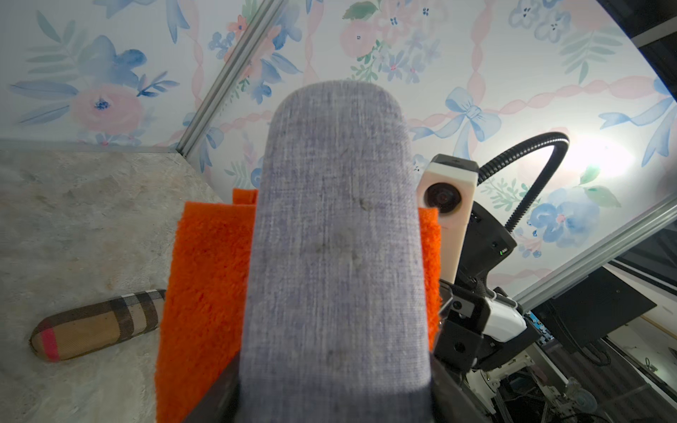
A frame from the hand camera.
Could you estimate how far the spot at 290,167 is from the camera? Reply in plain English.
The depth of the spot at 290,167 is 3.2 inches.

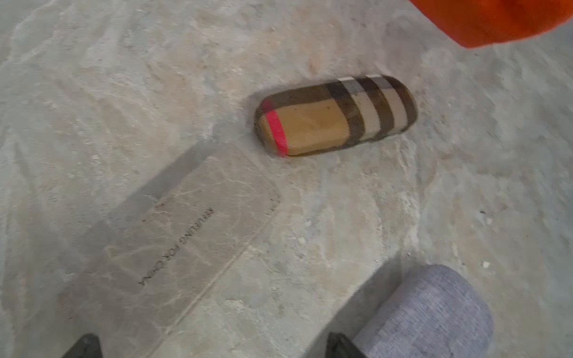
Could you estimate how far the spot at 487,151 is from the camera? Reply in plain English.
The depth of the spot at 487,151 is 15.3 inches.

